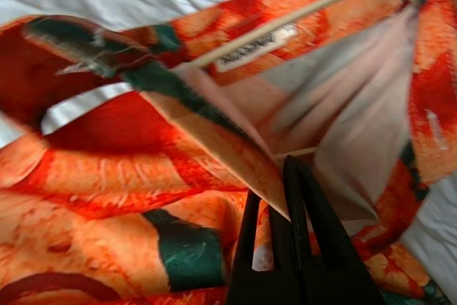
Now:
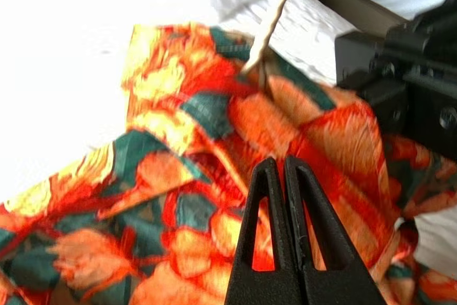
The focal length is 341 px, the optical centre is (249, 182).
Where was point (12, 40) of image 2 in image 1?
out of view
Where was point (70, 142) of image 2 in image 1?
out of view
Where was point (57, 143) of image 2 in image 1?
out of view
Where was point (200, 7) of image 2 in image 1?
out of view
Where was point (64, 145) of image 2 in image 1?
out of view
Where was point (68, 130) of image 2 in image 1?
out of view
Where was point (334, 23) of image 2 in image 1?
out of view
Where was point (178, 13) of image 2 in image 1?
out of view
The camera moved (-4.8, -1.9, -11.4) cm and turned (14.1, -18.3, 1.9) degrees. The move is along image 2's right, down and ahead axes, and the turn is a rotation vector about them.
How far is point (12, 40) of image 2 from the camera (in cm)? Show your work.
Match in image 1: out of view, so can't triangulate
Depth ≈ 76.7 cm
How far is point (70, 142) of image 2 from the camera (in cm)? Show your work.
Match in image 1: out of view, so can't triangulate
Depth ≈ 62.1 cm
